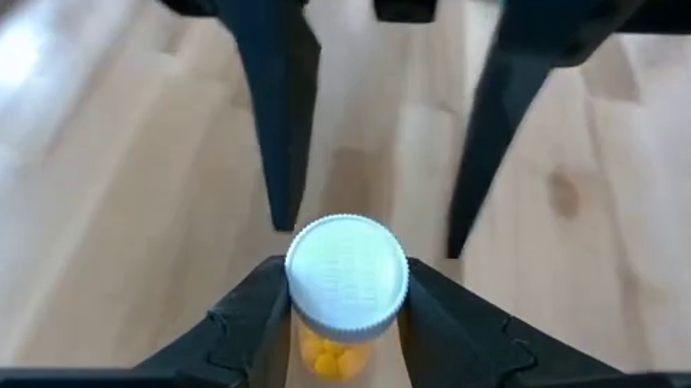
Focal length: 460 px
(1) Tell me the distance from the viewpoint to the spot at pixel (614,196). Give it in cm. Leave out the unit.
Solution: 30.7
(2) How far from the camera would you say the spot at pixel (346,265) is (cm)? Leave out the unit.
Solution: 9.2
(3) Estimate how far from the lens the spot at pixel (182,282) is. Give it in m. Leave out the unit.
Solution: 0.245
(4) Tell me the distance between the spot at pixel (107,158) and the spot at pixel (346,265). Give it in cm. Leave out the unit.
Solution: 25.0
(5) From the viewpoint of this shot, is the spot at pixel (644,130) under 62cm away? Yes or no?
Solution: yes
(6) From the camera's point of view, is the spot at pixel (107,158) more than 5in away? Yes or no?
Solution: yes
